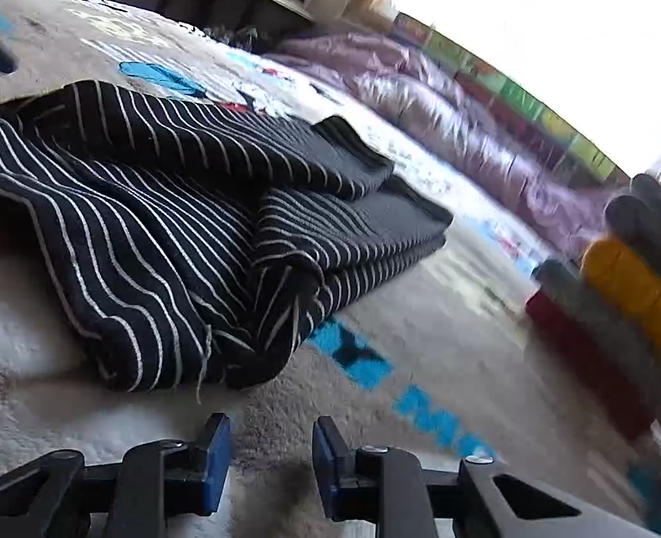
Input: Who's farther from the camera here, the spot at <417, 36> or the spot at <242, 207>? Answer in a sentence.
Output: Depth comparison of the spot at <417, 36> and the spot at <242, 207>: the farther is the spot at <417, 36>.
Input: What's the depth to the spot at <69, 189>? In cm, please. Answer in a sentence.
Output: The camera sees the spot at <69, 189> at a depth of 17.7 cm.
Input: Answer this for the image: the spot at <433, 291> closer to the camera than the spot at <144, 19>?
Output: yes
